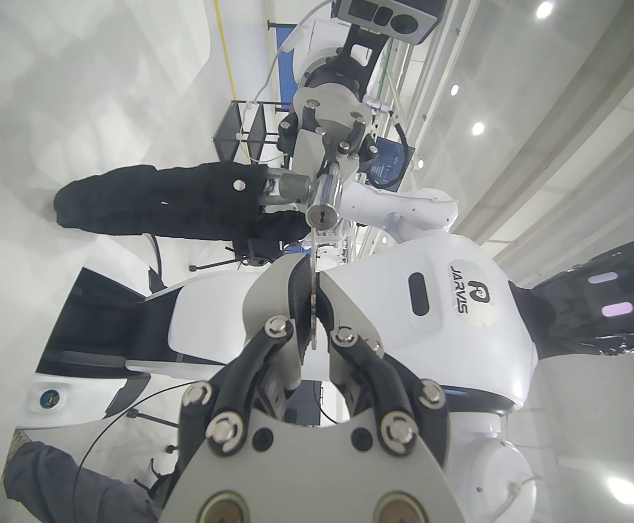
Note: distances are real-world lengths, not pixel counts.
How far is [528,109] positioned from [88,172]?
4.77 meters

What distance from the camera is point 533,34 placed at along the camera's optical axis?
102.65 inches

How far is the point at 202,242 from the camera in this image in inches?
81.71

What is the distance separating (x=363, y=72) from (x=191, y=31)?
1.284 feet

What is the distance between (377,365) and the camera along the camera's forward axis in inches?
2.93

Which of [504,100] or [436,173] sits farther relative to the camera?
[436,173]

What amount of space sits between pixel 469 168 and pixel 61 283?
5.21 meters

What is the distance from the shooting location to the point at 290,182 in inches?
5.58

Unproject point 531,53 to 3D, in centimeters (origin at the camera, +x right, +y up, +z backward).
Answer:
(288.3, 290.4, -272.0)

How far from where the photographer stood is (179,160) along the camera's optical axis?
1625 mm

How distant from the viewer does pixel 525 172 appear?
3370 millimetres

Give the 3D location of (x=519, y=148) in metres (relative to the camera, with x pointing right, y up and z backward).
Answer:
(3.036, 1.824, -3.278)

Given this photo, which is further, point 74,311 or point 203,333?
point 74,311

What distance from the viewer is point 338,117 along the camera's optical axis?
0.642ft

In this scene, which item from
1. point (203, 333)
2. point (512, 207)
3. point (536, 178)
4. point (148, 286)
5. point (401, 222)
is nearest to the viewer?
point (203, 333)

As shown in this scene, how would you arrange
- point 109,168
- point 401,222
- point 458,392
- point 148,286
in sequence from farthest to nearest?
1. point 148,286
2. point 401,222
3. point 458,392
4. point 109,168

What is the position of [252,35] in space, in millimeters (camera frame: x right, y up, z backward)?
(-738, 2858, -2680)

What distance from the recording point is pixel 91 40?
0.676ft

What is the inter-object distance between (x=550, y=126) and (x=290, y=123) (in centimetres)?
463.2

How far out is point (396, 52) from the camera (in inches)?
168.91

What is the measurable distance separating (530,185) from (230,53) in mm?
4243

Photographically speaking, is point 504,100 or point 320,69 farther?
point 504,100

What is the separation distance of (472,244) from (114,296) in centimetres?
98.9
